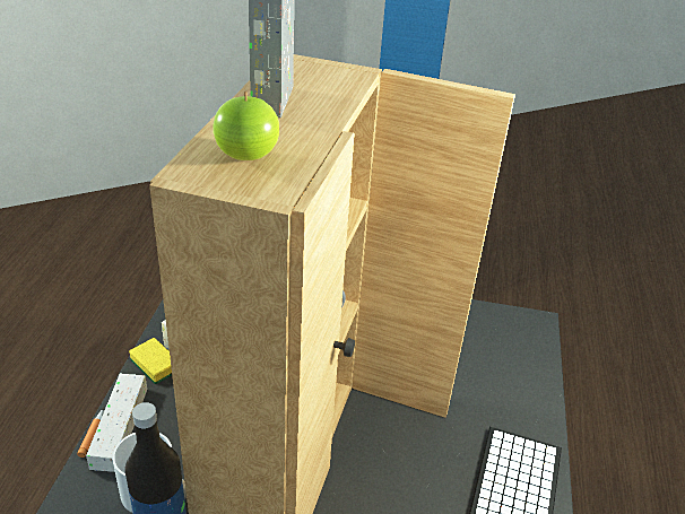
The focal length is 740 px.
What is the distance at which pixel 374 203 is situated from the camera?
1164 mm

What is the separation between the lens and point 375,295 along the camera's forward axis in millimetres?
1270

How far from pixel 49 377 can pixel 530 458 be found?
1880 millimetres

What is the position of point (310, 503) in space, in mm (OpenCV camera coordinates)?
(-51, 386, 1159)

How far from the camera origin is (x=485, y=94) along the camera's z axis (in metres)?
1.000

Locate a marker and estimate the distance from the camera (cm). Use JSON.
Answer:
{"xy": [89, 435], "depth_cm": 128.6}

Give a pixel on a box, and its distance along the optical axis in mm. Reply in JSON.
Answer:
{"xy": [115, 420], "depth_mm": 1285}

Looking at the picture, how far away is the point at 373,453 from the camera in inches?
51.51

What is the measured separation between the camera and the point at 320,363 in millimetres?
992

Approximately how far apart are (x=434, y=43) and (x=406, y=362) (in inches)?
47.30

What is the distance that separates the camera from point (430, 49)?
7.241 feet

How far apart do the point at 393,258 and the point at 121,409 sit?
55.4 centimetres

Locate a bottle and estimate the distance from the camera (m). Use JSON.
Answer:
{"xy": [154, 476], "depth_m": 1.008}

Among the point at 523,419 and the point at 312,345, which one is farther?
the point at 523,419

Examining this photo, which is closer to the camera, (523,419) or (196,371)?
(196,371)

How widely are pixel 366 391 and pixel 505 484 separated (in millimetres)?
308

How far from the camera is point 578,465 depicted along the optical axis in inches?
95.34

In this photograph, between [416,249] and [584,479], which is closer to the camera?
[416,249]

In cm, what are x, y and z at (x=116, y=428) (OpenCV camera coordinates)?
(-38.9, 29.6, 127.2)

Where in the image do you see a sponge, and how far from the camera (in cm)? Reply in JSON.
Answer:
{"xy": [153, 360], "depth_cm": 141.9}

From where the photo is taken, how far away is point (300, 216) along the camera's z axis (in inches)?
29.38
